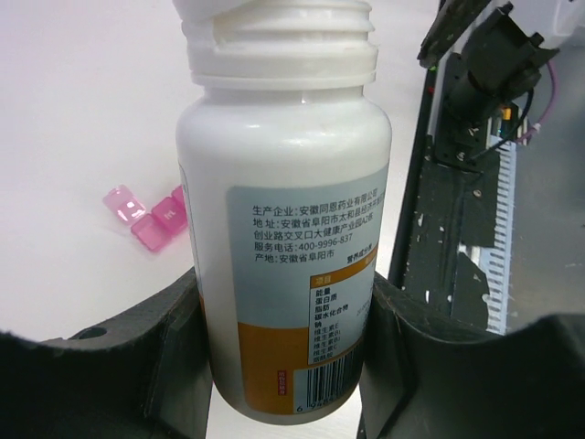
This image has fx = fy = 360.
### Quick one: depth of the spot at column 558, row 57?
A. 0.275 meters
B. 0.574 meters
B. 0.574 meters

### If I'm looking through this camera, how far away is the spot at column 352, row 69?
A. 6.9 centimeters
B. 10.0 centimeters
A. 6.9 centimeters

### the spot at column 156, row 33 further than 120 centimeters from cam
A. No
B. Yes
A. No

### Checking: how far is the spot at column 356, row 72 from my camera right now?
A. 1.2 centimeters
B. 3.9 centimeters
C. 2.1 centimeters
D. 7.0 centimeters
D. 7.0 centimeters

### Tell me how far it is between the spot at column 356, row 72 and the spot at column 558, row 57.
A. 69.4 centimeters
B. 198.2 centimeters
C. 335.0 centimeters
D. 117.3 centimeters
A. 69.4 centimeters

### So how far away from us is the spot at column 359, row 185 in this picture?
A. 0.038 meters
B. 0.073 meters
B. 0.073 meters

